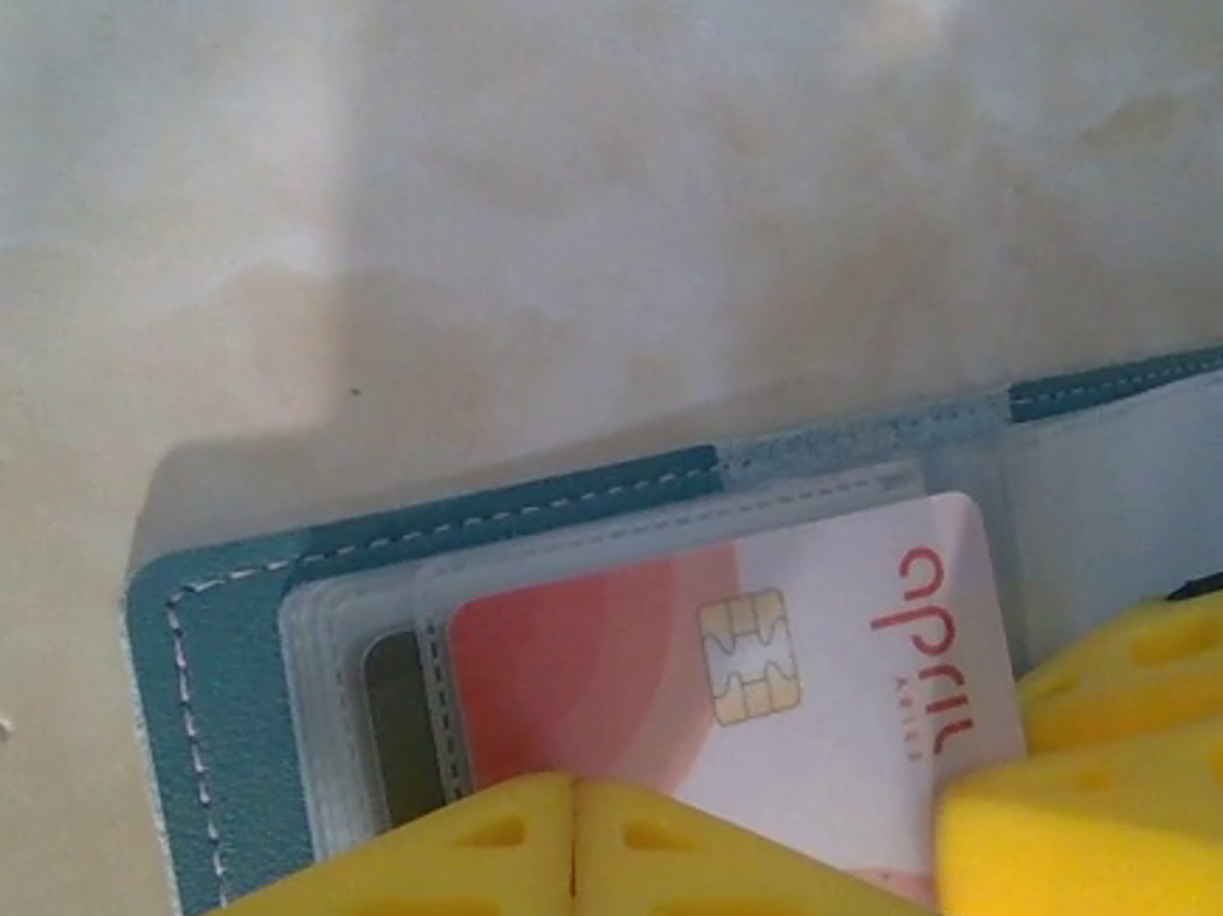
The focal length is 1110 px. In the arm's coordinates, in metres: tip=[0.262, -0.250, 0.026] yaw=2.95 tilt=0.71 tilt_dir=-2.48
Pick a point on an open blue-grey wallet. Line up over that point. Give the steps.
Open blue-grey wallet: pixel (232, 660)
Where the gripper would land: (502, 797)
Gap right in the picture ≈ -0.026 m
Gap up in the picture ≈ 0.015 m
Picture right, in the arm's axes = (cos(yaw), sin(yaw)) = (cos(2.95), sin(2.95)) = (-0.982, 0.190)
Picture up, in the arm's axes = (-sin(yaw), cos(yaw)) = (-0.190, -0.982)
Move = gap right × picture right + gap up × picture up = -0.026 × (-0.982, 0.190) + 0.015 × (-0.190, -0.982) = (0.023, -0.020) m
Target = tip + move = (0.262, -0.250) + (0.023, -0.020) = (0.285, -0.270) m
Length of the move = √(0.023² + (-0.020)²) = 0.030 m
Lined up already (within 0.02 m)? 0.030 ≥ 0.02, so no
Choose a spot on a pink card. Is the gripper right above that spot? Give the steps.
Pink card: pixel (612, 680)
Where the gripper would land: (502, 797)
Gap right in the picture ≈ 0.005 m
Gap up in the picture ≈ 0.013 m
Picture right, in the arm's axes = (cos(yaw), sin(yaw)) = (cos(2.95), sin(2.95)) = (-0.982, 0.190)
Picture up, in the arm's axes = (-sin(yaw), cos(yaw)) = (-0.190, -0.982)
Move = gap right × picture right + gap up × picture up = 0.005 × (-0.982, 0.190) + 0.013 × (-0.190, -0.982) = (-0.007, -0.012) m
Target = tip + move = (0.262, -0.250) + (-0.007, -0.012) = (0.255, -0.262) m
Length of the move = √((-0.007)² + (-0.012)²) = 0.014 m
Lined up (within 0.02 m)? 0.014 < 0.02, so yes
